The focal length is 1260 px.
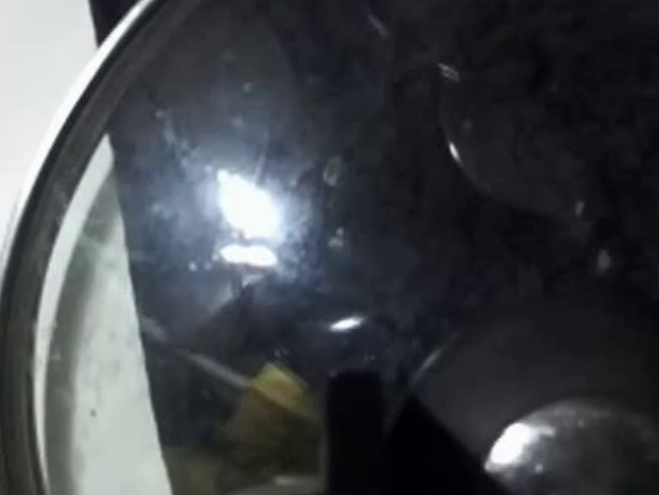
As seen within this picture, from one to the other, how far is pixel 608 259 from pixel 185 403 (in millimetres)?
74

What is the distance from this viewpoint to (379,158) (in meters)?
0.20

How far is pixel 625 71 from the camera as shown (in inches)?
7.97

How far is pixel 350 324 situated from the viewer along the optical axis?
20.5cm

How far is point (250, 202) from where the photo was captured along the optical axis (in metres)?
0.20

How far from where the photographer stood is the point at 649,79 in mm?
203

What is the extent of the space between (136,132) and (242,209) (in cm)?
2.1

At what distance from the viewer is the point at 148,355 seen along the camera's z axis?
0.21 meters

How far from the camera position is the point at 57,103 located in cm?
21.5

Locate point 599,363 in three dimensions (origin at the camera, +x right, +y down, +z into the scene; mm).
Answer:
(34, 15, 155)

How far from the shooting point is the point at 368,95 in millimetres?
202

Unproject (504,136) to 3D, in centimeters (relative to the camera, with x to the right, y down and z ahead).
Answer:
(2.8, -1.8, 20.3)

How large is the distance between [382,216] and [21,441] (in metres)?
0.07

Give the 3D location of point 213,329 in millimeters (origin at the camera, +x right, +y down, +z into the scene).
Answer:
(-19, 14, 208)

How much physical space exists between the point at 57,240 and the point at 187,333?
0.086 ft

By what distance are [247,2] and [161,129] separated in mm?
24

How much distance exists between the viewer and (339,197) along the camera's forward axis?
20.3cm

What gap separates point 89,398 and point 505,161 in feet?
0.26
